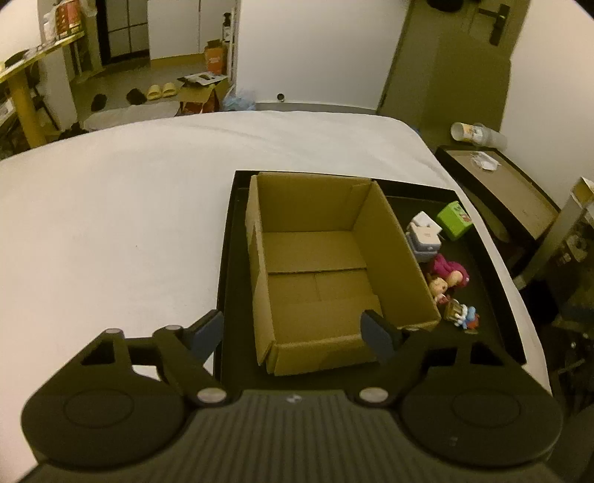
### For the green cube at 454,220 and the brown-haired doll at 439,288, which is farther from the camera?
The green cube

### What's the distance to the brown side table at 501,185 from the camera position?
63.3 centimeters

### distance camera the black tray at 479,282
38.6 centimeters

### Camera distance of the lilac case at 423,237?
36.5 centimeters

